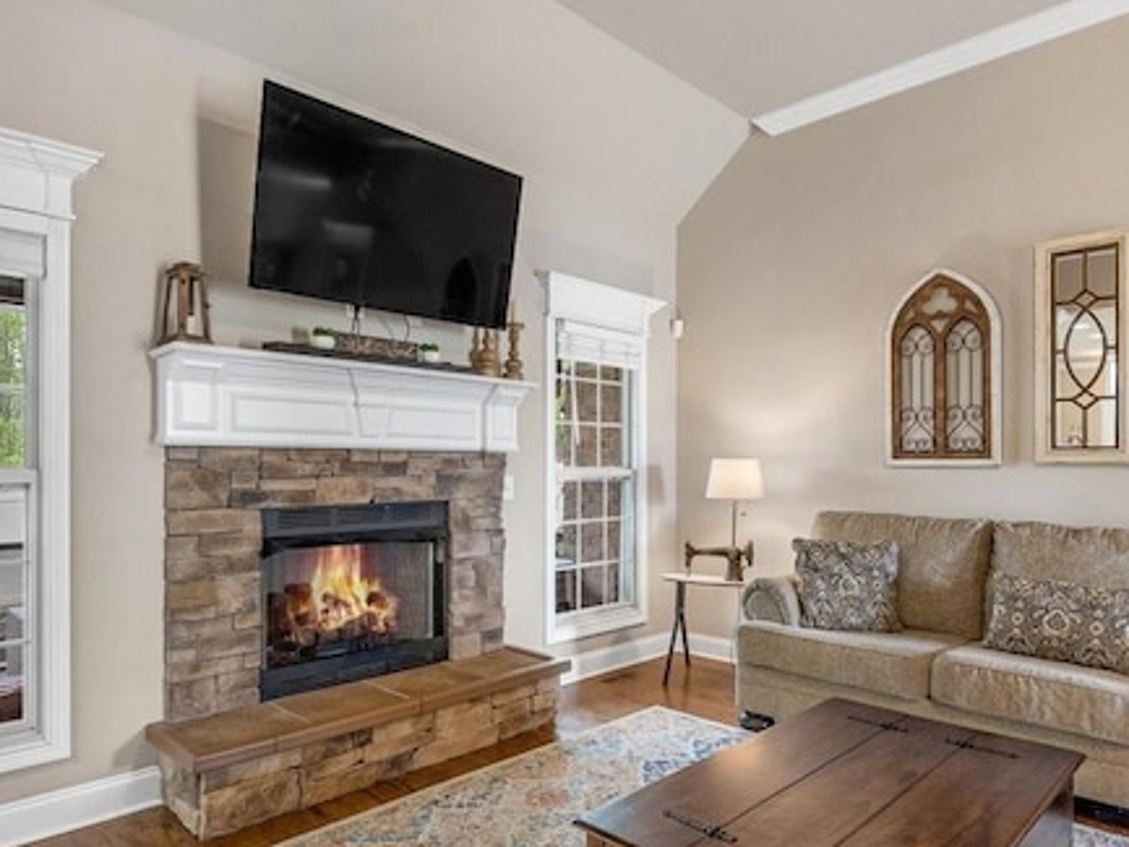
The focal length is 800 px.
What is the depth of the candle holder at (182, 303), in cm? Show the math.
Edges: (182, 261), (182, 340)
Actual size: about 30.3 cm
Size in the image = 340 - 261 = 79 px
Depth = focal length * actual size / size in the image = 800 * 30.3 / 79 = 306.8 cm
